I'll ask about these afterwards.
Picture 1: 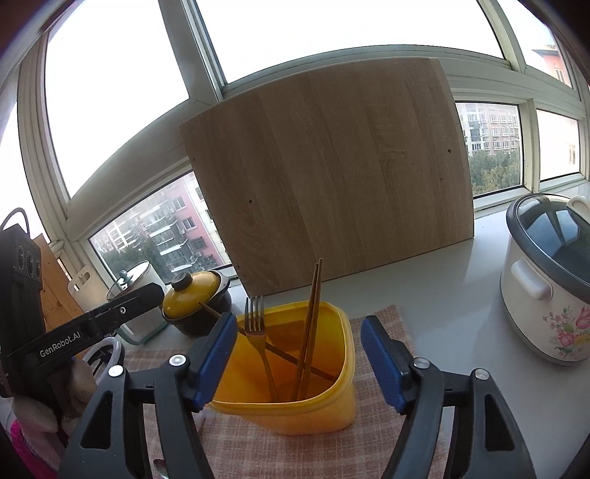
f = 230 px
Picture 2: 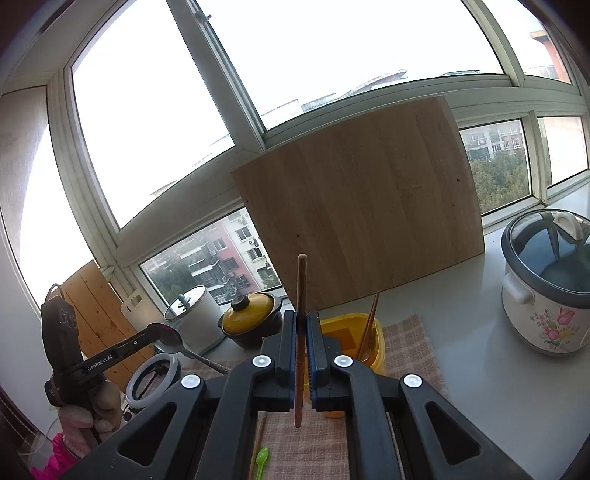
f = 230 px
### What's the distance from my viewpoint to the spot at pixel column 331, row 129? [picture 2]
0.427m

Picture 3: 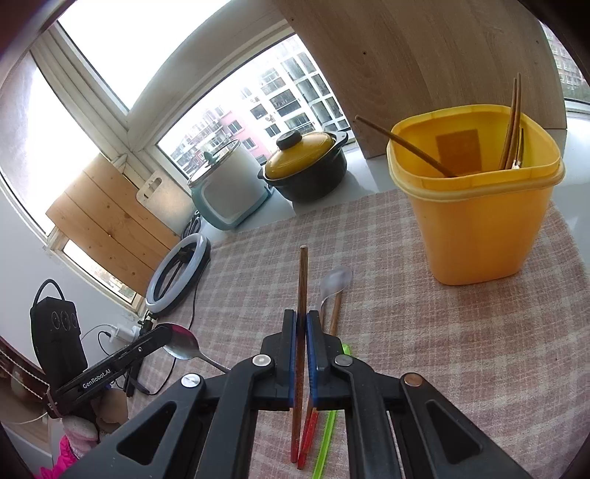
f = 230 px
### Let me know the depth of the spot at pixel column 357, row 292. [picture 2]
0.553m

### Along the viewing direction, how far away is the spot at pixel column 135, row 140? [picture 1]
0.383m

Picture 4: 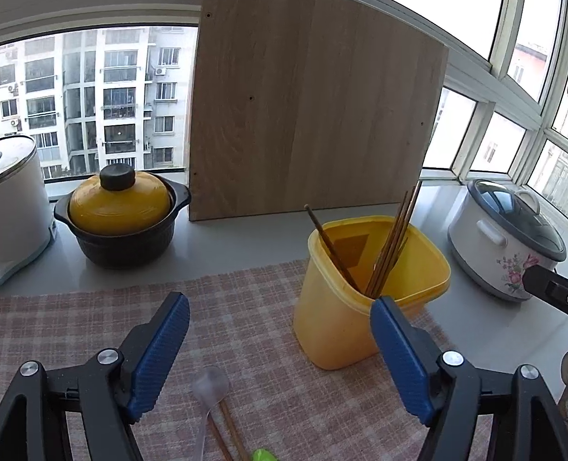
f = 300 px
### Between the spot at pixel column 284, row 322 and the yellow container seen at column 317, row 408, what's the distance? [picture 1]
0.116m

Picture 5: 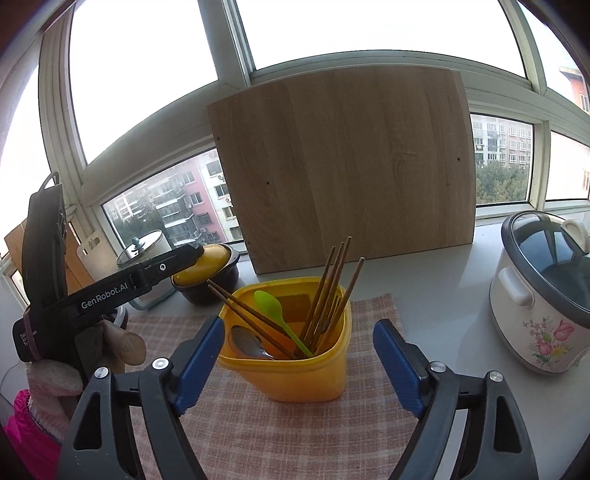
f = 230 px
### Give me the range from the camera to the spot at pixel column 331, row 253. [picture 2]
0.527m

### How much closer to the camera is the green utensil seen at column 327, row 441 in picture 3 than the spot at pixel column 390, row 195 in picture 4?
0.506m

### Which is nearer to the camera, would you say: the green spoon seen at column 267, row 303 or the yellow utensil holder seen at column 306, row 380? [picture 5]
the yellow utensil holder

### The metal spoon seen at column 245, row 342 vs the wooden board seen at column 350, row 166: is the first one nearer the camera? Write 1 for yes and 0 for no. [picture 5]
1

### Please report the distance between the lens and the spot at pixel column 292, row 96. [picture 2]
0.483m

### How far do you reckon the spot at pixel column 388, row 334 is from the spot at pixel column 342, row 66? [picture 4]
0.476m

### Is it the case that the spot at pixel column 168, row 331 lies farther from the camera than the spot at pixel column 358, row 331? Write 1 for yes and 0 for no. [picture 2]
0

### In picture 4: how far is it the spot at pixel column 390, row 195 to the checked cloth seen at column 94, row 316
0.638m

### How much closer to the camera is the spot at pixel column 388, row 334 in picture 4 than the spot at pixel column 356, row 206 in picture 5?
0.350m

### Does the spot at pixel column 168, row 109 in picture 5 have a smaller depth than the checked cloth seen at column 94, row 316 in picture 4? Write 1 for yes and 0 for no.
0

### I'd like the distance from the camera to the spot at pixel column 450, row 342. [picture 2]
0.320m

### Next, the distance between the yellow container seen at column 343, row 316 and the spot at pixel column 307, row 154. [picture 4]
0.338m

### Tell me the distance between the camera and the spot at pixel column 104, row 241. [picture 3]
0.473m

